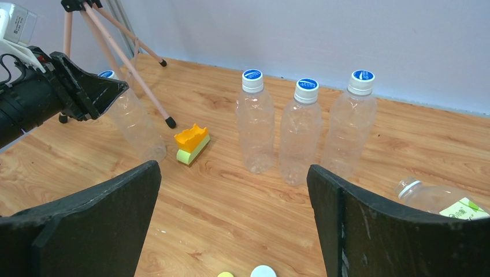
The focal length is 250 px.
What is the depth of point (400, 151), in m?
0.491
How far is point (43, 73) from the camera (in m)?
0.306
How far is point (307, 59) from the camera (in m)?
0.653
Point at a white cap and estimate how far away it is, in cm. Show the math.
Position in the image: (359, 88)
Opposite edges: (358, 95), (363, 70)
Apparent size = √((363 - 358)² + (95 - 70)²) = 25 px
Actual size ≈ 3.3 cm
Depth = focal length · actual size / apparent size = 250 · 3.3 / 25 = 33.0 cm
